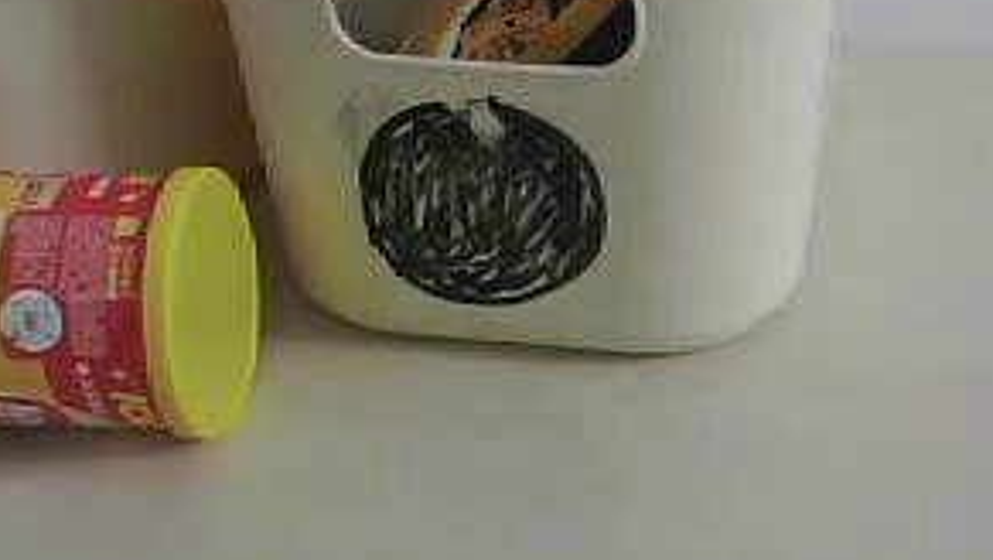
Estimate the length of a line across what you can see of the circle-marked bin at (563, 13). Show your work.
Actual span ≈ 15.9 cm
Opposite edges: (230, 13), (834, 13)
Span in pixels = 834 − 230 = 604 px
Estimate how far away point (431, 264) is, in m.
0.47
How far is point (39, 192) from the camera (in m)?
0.43
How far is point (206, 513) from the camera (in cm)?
42.9
